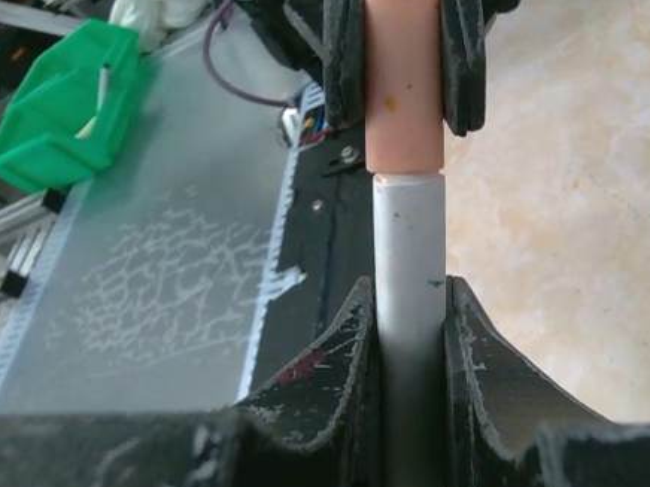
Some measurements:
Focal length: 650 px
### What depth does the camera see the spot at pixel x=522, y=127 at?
about 44.7 cm

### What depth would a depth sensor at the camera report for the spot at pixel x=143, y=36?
about 96.3 cm

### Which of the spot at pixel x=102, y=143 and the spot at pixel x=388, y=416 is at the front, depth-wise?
the spot at pixel x=388, y=416

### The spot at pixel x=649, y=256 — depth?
about 33.6 cm

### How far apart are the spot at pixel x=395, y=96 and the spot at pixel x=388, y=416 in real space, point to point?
about 5.5 cm

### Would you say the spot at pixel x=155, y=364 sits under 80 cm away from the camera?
yes

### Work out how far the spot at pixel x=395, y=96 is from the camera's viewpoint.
about 9.9 cm

